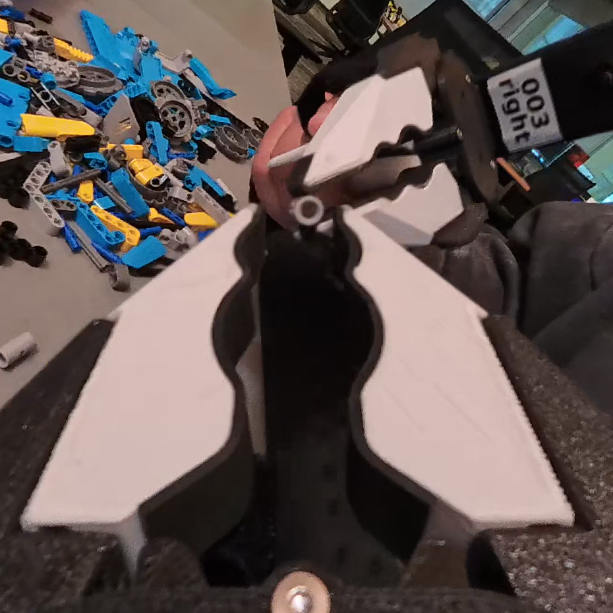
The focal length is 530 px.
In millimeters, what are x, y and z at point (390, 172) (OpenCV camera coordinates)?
(38, -63, 236)

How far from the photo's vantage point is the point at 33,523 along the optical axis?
0.065m

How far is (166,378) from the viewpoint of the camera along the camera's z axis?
8.3cm

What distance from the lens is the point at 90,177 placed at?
31.0 cm

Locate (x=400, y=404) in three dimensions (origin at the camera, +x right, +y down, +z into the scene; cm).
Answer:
(1.4, 1.4, 7.9)

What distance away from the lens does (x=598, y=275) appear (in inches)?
14.34

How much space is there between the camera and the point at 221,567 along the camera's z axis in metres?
0.233

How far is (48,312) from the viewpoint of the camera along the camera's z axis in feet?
0.816

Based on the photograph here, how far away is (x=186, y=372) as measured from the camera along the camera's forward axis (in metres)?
0.084

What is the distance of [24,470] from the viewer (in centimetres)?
7.0

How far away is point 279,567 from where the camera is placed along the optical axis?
0.248m
